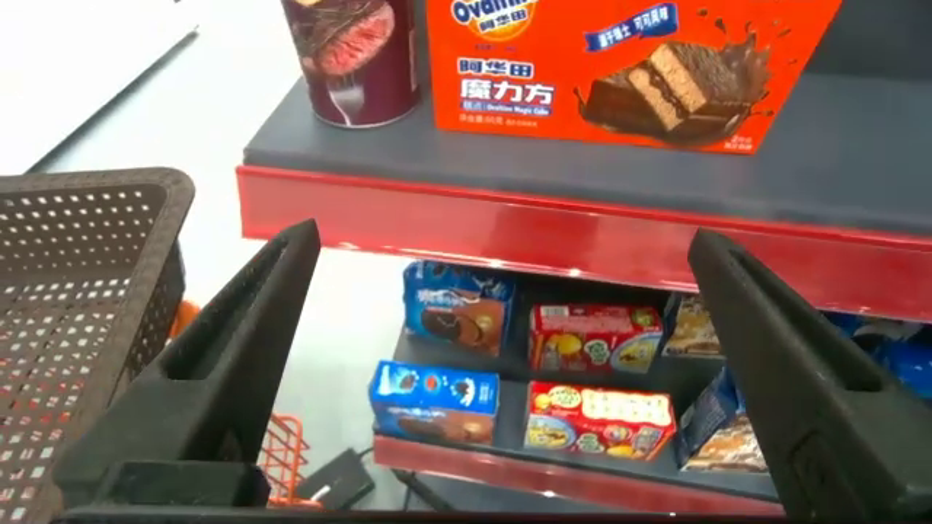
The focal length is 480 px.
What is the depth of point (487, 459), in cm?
52.9
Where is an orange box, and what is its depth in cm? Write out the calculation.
Location: (626, 66)
Endpoints: (430, 77), (798, 77)
Size in the image = 798 - 430 = 368 px
Physical size ≈ 17.1 cm
Depth = focal length * physical size / size in the image = 480 * 17.1 / 368 = 22.3 cm
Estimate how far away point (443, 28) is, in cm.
22.5
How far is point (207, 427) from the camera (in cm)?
7.4
